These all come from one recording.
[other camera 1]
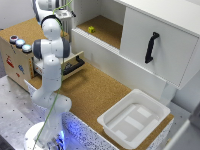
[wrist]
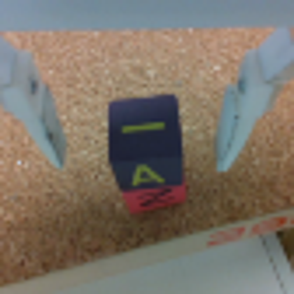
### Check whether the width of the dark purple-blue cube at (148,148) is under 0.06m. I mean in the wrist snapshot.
yes

